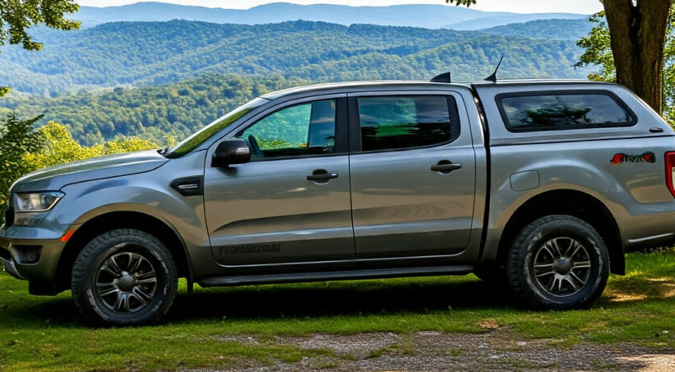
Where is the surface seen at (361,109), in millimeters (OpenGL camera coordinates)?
(201, 639, -7367)

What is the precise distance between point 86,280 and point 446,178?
3.02m

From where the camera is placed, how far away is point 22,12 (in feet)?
75.1

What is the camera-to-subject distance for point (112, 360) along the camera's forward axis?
235 inches

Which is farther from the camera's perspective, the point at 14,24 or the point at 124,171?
the point at 14,24

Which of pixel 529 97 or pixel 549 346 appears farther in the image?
pixel 529 97

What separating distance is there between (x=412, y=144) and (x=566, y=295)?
187 centimetres

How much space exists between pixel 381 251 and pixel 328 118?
3.91ft

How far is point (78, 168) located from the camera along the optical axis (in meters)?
7.24

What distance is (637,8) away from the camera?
37.7 feet

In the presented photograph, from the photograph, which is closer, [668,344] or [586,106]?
[668,344]

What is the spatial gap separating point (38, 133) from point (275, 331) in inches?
345

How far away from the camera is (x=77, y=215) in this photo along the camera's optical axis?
272 inches

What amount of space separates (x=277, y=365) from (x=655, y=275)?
5.33 meters

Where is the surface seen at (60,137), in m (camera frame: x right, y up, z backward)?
(-20.68, 3.62, -65.31)

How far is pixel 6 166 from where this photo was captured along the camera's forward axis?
12937 millimetres

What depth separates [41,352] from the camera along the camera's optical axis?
6.24 metres

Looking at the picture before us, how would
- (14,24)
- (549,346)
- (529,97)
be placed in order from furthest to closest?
(14,24)
(529,97)
(549,346)

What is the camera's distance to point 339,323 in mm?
7214

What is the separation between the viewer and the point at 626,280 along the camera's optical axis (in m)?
9.22

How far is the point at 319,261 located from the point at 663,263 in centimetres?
507

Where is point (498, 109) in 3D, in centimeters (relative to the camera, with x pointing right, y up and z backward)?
(138, 65, -755)

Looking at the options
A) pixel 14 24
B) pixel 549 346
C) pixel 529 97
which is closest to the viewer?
pixel 549 346
